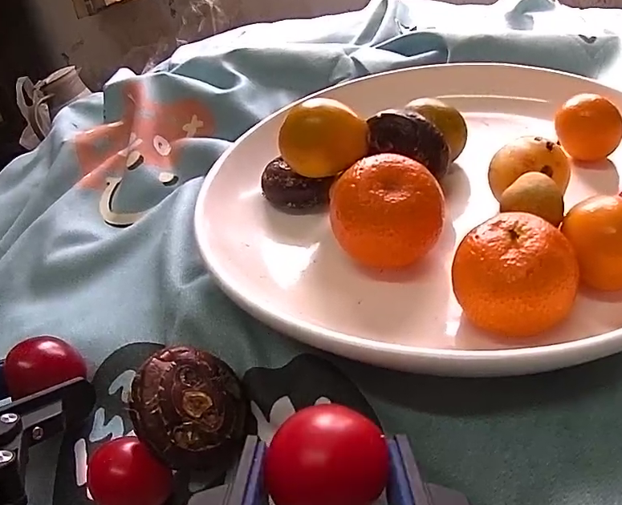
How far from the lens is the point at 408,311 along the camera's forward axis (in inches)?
7.24

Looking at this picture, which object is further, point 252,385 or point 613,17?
point 613,17

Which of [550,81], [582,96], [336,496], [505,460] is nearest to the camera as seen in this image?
[336,496]

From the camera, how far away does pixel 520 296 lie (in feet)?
0.47

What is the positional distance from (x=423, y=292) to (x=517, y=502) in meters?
0.09

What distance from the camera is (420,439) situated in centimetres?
14.6

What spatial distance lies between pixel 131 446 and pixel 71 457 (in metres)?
0.05

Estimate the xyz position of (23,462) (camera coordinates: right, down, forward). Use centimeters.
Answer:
(-9.4, 6.3, 12.9)

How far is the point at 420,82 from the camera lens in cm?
31.6

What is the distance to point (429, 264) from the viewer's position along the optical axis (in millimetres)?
202

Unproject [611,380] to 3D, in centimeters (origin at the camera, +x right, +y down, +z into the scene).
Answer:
(10.2, 4.0, 14.0)

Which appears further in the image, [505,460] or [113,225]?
[113,225]

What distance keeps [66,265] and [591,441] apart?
29.0cm

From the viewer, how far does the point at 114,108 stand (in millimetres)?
436

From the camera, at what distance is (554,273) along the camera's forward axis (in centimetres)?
14.3

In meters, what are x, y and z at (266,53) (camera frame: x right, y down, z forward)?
(-0.038, -0.168, 0.389)

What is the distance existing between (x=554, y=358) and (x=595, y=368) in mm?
41

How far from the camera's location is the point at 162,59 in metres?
1.10

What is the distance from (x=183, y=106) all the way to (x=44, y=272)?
17.4cm

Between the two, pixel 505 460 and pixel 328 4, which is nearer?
pixel 505 460

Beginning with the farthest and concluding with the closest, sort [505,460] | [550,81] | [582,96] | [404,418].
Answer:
[550,81] > [582,96] > [404,418] > [505,460]

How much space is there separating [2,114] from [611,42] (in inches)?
64.91

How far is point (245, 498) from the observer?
0.09 meters
